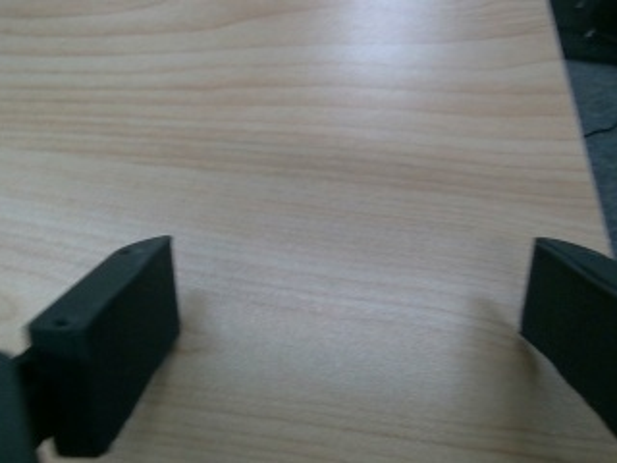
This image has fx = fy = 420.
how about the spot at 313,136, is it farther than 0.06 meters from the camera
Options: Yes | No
Yes

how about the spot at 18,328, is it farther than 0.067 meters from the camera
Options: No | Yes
Yes

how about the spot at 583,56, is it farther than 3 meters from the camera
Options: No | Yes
No

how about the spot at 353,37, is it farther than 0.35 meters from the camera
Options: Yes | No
No

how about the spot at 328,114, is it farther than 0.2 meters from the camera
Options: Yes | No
No

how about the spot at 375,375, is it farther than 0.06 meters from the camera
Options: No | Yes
Yes

